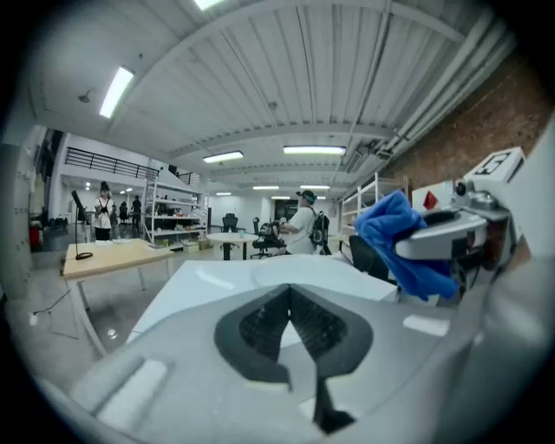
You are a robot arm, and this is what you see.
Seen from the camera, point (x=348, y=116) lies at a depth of 164.7 centimetres.
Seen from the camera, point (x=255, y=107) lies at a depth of 162.7 centimetres.
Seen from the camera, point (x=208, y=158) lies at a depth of 275.7 centimetres.
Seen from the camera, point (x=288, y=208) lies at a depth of 509.4 centimetres.
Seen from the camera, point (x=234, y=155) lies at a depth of 262.8 centimetres.
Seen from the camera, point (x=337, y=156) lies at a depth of 301.5 centimetres.
